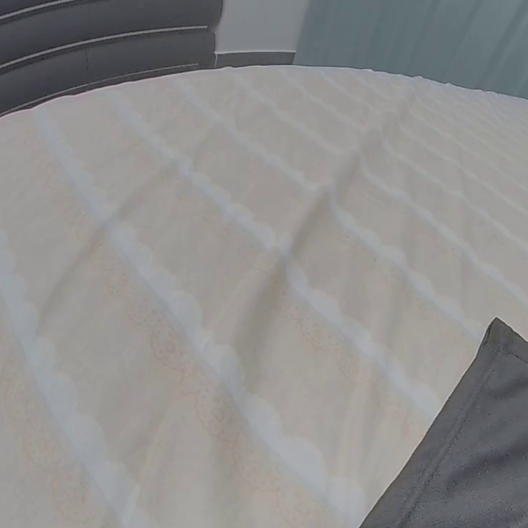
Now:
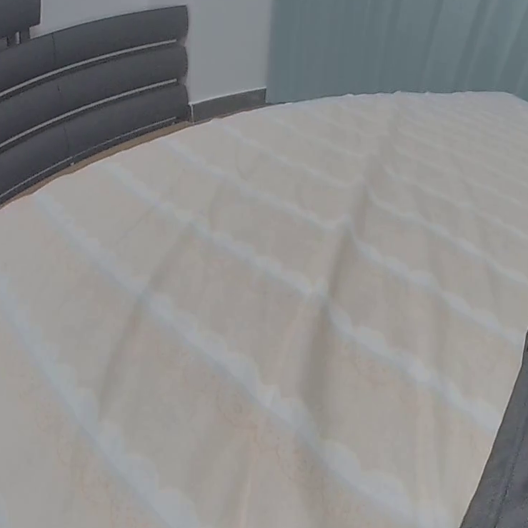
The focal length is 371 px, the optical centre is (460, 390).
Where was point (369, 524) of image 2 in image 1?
[277, 488]
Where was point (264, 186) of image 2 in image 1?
[256, 138]
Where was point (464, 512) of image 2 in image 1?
[381, 495]
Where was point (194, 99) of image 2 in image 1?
[221, 49]
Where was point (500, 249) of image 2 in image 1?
[480, 242]
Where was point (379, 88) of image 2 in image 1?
[405, 73]
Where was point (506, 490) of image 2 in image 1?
[431, 480]
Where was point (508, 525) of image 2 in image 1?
[425, 517]
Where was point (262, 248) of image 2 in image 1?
[237, 197]
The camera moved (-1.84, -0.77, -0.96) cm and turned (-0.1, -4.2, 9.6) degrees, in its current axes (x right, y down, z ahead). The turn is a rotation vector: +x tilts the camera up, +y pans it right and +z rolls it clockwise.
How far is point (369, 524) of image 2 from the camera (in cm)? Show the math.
In image 1: (277, 488)
Lens distortion: too large to triangulate
Estimated depth ≈ 16.7 cm
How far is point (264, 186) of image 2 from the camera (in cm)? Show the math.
In image 1: (256, 138)
Lens distortion: too large to triangulate
Estimated depth ≈ 30.4 cm
